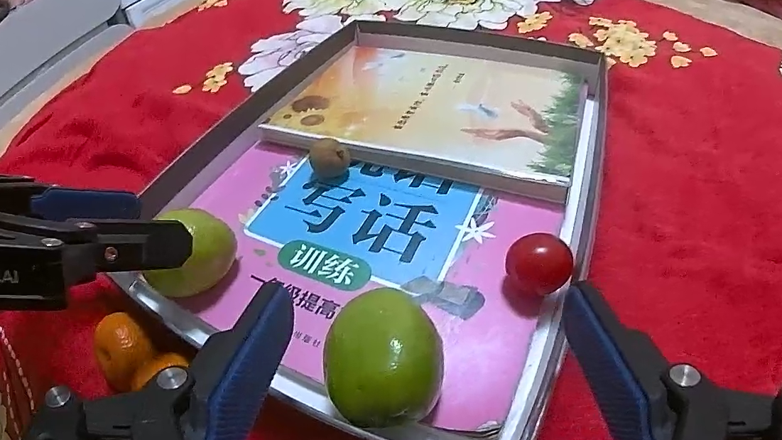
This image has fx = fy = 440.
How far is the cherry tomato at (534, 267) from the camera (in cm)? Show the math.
Actual size ≈ 2.6 cm
Endpoints: (518, 284), (561, 241)
Apparent size = √((561 - 518)² + (284 - 241)²) = 61 px
Depth = focal length × actual size / apparent size = 440 × 2.6 / 61 = 18.8 cm
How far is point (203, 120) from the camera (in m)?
0.308
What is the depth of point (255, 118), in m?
0.289
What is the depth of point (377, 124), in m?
0.281
